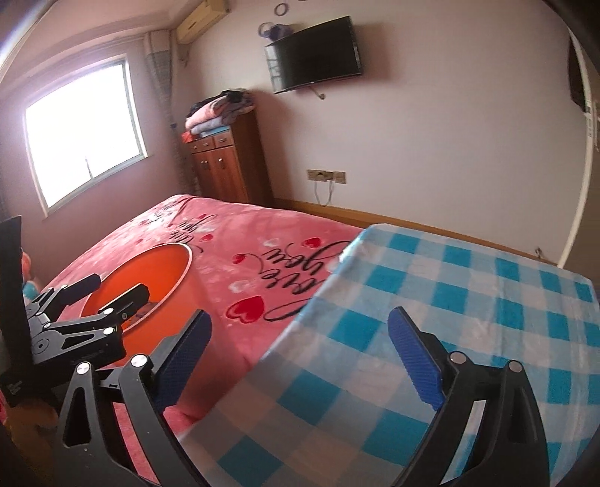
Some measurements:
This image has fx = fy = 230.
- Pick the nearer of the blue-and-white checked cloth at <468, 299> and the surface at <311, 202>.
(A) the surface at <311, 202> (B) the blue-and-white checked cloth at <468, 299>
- (B) the blue-and-white checked cloth at <468, 299>
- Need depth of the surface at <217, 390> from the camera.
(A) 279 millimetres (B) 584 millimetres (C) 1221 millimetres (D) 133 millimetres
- (A) 279 millimetres
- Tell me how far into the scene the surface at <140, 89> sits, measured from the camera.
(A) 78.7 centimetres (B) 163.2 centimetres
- (B) 163.2 centimetres
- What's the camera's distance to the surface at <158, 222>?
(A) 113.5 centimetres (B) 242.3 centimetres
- (A) 113.5 centimetres
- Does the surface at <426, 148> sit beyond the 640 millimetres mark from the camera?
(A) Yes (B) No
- (A) Yes
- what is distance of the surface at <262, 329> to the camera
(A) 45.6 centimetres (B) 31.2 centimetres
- (A) 45.6 centimetres
